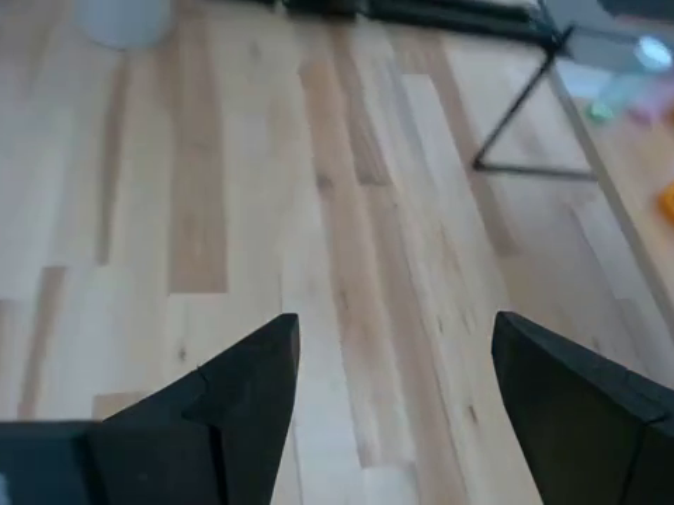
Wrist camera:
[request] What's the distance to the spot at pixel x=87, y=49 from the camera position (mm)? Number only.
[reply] 469
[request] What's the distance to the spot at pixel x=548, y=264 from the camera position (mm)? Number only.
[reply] 469
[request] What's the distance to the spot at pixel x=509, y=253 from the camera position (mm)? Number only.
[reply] 464
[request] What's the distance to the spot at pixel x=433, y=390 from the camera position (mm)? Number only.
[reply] 367
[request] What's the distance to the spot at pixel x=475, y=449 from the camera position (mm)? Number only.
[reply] 350
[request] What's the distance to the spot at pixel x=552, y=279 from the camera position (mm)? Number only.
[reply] 459
